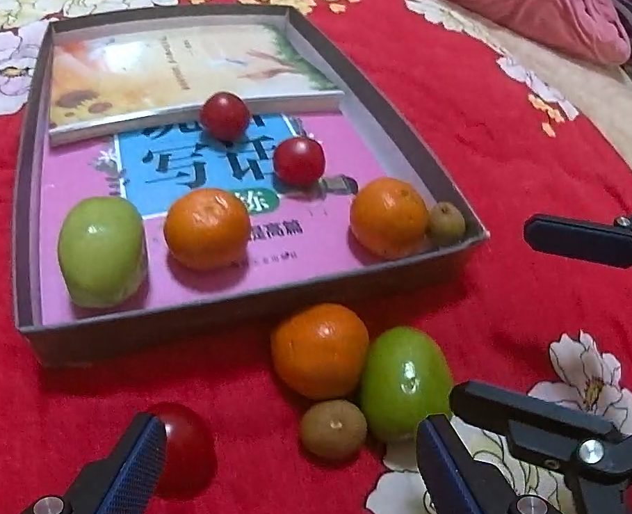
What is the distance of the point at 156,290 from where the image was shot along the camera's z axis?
18.3cm

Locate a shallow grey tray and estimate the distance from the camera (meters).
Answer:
(26, 221), 0.168 meters

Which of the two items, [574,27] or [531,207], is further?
[574,27]

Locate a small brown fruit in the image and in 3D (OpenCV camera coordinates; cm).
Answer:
(446, 221), at (6.8, -2.0, 21.8)

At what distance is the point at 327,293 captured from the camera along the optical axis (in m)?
0.184

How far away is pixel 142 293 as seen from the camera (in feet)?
0.592

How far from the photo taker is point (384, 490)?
16.1 centimetres

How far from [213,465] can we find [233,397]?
0.031 meters

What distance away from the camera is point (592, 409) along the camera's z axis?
7.93 inches

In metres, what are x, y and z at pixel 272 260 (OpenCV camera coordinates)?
(-0.021, 0.002, 0.209)

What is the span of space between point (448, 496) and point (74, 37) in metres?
0.396

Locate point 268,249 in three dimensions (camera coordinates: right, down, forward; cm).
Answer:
(-2.3, -0.4, 21.2)

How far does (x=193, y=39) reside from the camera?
0.320 meters

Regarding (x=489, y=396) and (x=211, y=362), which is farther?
(x=211, y=362)

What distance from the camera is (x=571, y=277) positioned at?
0.861ft

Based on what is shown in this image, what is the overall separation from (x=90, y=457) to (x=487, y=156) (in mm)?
340

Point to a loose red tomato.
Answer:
(185, 450)

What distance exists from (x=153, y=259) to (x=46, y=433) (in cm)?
9.3

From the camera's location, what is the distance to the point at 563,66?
60.0cm

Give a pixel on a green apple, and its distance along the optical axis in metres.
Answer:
(101, 252), 0.151 metres
